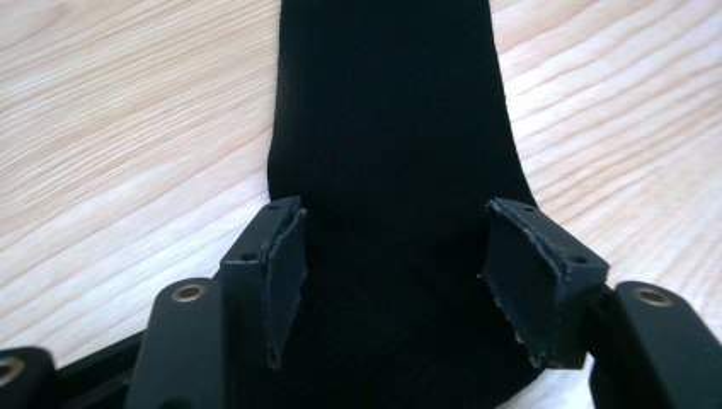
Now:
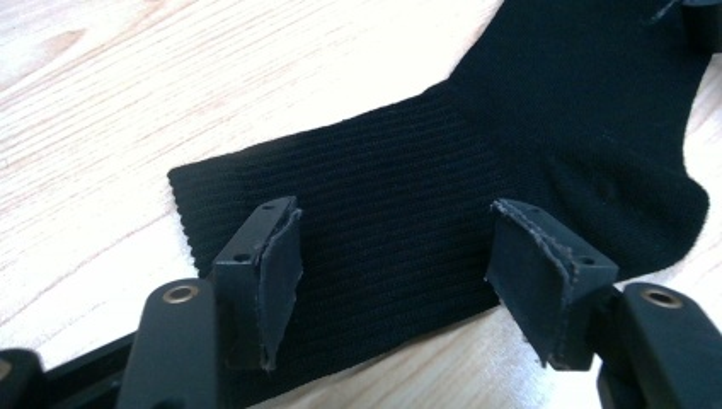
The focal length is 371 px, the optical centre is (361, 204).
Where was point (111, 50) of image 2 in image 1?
out of view
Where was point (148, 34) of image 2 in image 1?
out of view
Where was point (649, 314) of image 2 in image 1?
on the gripper
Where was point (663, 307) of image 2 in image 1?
on the gripper
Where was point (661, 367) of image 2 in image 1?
on the gripper
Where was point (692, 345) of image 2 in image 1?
on the gripper
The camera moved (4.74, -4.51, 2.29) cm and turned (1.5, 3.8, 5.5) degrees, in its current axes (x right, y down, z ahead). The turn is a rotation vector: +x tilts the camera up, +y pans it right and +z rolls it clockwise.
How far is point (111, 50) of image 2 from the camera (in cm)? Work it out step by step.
Match in image 1: out of view, so can't triangulate
Depth ~ 14.5 cm
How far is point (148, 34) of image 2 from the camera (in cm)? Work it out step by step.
Match in image 1: out of view, so can't triangulate
Depth ~ 14.9 cm
